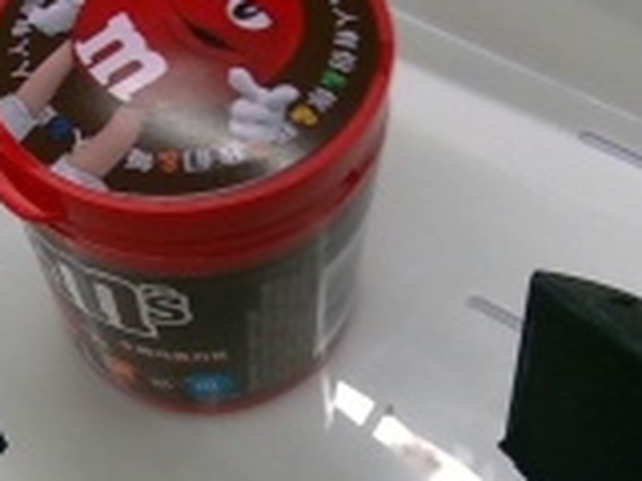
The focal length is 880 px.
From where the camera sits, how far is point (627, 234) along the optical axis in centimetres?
20.8

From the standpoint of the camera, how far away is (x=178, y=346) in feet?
0.490

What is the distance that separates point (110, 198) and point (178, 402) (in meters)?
0.066

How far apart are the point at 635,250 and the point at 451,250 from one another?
0.131 ft

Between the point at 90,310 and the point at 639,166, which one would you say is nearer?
the point at 90,310

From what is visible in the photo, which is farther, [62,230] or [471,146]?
[471,146]

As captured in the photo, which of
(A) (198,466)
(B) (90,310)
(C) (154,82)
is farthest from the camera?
(A) (198,466)

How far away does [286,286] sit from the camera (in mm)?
142

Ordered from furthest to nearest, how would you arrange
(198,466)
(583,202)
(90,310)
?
(583,202), (198,466), (90,310)

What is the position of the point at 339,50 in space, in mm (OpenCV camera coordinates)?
(2, -28, 132)

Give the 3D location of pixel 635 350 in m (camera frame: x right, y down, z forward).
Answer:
(0.029, 0.011, 0.088)

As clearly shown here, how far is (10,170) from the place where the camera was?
0.123 meters

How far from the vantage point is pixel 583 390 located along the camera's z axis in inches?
3.74

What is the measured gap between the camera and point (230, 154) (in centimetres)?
12.1

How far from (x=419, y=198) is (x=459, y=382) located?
46mm

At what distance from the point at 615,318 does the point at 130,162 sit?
0.211ft

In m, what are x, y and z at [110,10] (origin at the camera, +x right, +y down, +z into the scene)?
(-0.033, -0.035, 0.133)

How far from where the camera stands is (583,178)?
21.6cm

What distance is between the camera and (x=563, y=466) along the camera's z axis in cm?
9.8

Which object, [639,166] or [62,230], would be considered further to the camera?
[639,166]

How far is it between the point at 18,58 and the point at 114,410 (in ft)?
0.261

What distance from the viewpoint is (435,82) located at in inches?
9.02

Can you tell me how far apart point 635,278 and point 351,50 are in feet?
0.333
